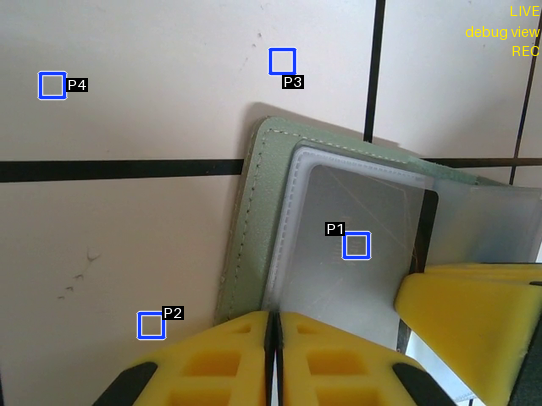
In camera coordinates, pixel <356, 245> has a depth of 0.106 meters.
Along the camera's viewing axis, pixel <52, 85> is 0.062 meters out.
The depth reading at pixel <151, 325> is 0.082 meters.
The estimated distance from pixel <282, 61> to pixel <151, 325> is 0.074 meters.
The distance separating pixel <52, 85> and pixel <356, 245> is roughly 0.089 meters.
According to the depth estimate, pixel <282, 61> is 0.086 meters from the camera.
